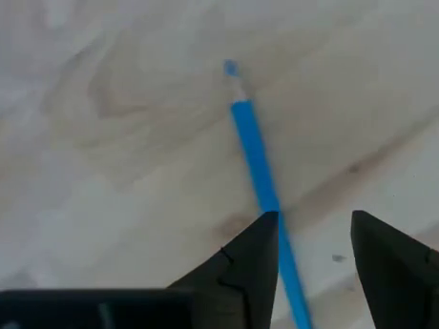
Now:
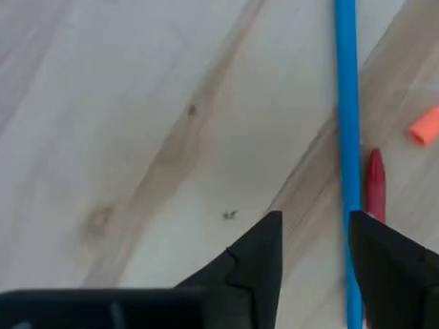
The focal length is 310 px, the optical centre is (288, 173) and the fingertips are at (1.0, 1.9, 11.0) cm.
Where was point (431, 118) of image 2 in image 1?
out of view
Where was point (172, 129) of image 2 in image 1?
[329, 178]
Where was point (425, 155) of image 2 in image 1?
out of view
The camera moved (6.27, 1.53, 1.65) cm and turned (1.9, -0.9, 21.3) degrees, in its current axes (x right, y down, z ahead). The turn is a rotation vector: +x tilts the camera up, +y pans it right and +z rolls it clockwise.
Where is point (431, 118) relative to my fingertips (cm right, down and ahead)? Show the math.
Same point in image 1: out of view, so can't triangulate
Depth by eye ≈ 11.9 cm
Right of the camera = (x − centre x) × depth / focal length = (431 − 288) × 11.9 / 310 = 5.5 cm
Down from the camera = (y − centre y) × depth / focal length = (118 − 173) × 11.9 / 310 = -2.1 cm
From the fingertips = (right, down, depth) − fingertips = (5.5, -2.1, 11.9) − (1.0, 1.9, 11.0) = (4.5, -4.0, 0.9) cm
Between the fingers? no
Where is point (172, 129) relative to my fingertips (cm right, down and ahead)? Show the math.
Same point in image 1: (329, 178)
Lens distortion: small
Corrected for the turn = (329, 178) rotated by (-1.9, 0.9, -21.3) degrees = (335, 172)
Shift in x = 335 − 172 = 163 px
Pixels from centre = 335 − 288 = 47 px
Depth = (focal length × move right − pixels from centre × move ahead) / shift = (310 × 6.27 − 47 × 1.65) / 163 = (1943.7 − 77.55) / 163 = 1866.15 / 163 = 11.4 cm
Right of the camera = (x − centre x) × depth / focal length = (172 − 288) × 11.4 / 310 = -4.3 cm
Down from the camera = (y − centre y) × depth / focal length = (129 − 173) × 11.4 / 310 = -1.6 cm
From the fingertips = (right, down, depth) − fingertips = (-4.3, -1.6, 11.4) − (1.0, 1.9, 11.0) = (-5.3, -3.5, 0.4) cm
Between the fingers? no
